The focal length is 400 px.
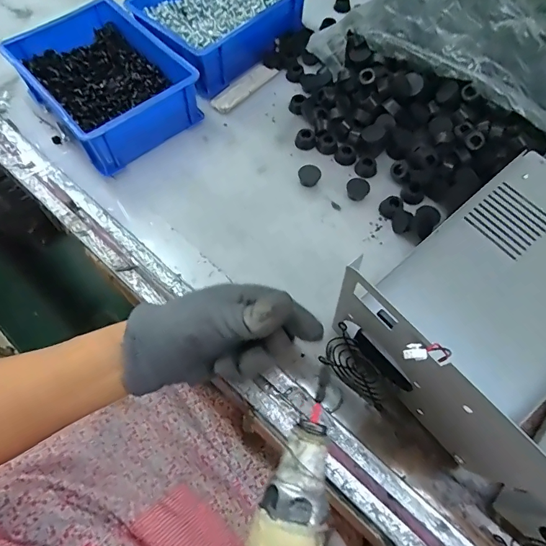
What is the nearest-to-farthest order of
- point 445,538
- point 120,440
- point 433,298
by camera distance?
1. point 445,538
2. point 433,298
3. point 120,440

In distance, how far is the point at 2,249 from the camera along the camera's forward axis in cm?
128.9

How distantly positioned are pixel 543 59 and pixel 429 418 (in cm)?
39.6

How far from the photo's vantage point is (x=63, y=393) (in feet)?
0.957

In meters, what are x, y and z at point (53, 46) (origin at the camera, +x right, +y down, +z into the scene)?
(-0.266, -0.274, 0.489)

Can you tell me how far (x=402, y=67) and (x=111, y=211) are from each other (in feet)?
1.191

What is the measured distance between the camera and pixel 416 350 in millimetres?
197

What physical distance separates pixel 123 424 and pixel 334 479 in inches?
9.14

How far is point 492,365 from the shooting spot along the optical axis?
1.102 ft

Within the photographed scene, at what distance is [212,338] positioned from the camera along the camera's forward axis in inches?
11.54

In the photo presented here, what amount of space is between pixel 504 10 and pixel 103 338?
530 mm

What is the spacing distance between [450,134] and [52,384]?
0.447 metres

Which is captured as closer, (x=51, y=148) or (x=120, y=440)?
(x=120, y=440)

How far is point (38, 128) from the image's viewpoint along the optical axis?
1.602ft

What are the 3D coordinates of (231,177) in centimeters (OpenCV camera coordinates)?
(-4.8, -10.8, 45.9)

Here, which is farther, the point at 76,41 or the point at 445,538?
the point at 76,41

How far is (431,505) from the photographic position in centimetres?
31.4

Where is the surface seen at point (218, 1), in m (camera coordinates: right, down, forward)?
(-0.074, -0.369, 0.549)

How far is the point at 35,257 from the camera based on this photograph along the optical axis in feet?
4.316

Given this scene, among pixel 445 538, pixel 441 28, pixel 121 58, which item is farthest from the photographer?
pixel 121 58

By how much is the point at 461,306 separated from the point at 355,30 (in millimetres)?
345

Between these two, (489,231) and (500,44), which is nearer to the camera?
(489,231)

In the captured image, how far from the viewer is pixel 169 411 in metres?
0.424
